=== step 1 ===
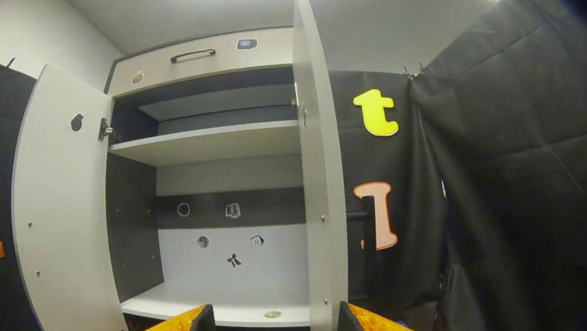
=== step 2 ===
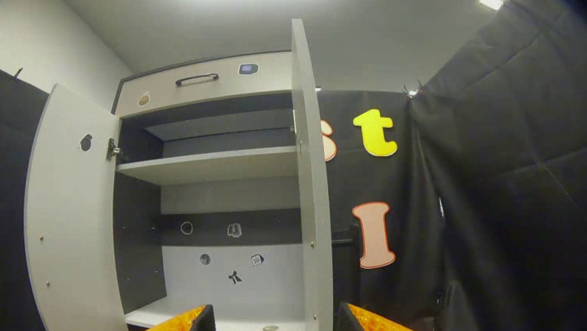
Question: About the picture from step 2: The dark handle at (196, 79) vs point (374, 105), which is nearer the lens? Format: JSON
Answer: {"estimate": "dark handle at (196, 79)"}

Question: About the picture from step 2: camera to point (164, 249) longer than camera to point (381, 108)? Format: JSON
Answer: {"estimate": false}

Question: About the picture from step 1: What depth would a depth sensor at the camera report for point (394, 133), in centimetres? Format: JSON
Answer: {"estimate_cm": 108.7}

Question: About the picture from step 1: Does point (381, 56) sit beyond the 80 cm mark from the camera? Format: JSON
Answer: {"estimate": true}

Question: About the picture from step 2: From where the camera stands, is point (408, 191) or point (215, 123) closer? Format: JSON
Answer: {"estimate": "point (215, 123)"}

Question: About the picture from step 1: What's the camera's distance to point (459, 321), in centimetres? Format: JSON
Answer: {"estimate_cm": 67.7}

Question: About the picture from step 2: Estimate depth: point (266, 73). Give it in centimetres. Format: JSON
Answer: {"estimate_cm": 57.7}

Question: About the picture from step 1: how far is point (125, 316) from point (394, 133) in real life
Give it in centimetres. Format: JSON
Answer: {"estimate_cm": 122.3}

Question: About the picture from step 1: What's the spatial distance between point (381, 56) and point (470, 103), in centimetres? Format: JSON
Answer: {"estimate_cm": 72.8}

